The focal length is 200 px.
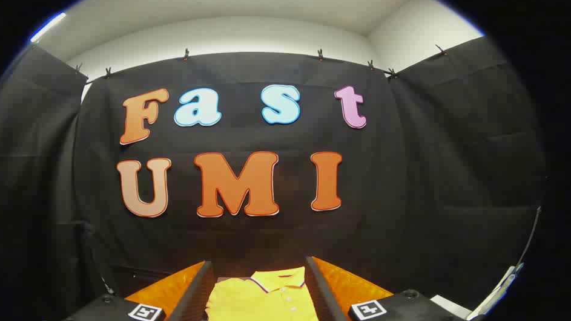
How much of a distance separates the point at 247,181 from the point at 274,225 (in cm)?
26.5

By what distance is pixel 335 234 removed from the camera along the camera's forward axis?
3.085 feet

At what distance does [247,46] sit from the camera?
3.688 feet

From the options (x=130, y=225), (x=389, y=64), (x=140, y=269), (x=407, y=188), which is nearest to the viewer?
(x=140, y=269)

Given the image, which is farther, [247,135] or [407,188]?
[407,188]

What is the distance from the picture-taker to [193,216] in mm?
786

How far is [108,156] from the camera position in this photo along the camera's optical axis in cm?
72.7

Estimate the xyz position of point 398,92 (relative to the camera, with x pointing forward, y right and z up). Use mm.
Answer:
(1213, 845, 595)

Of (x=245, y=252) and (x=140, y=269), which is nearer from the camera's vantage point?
(x=140, y=269)

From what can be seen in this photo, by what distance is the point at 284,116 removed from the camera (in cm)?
98.2

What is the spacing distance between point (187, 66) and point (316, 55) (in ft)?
2.861

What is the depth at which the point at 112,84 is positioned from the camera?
78.7 cm

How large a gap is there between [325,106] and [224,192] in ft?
2.437

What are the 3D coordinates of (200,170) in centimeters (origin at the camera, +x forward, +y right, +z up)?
(82.5, -37.8, -4.6)

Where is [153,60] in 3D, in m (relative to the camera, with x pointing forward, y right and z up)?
(0.940, -0.828, 0.820)

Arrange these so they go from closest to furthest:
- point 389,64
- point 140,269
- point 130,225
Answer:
point 140,269
point 130,225
point 389,64

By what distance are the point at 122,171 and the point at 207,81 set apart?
0.697 metres

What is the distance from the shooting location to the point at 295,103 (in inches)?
39.91

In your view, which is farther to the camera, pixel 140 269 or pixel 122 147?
pixel 122 147

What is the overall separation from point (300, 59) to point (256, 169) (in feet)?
2.791

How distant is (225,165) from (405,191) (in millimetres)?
1078

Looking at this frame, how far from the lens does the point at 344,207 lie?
97.7 centimetres

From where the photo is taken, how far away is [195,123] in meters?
0.871
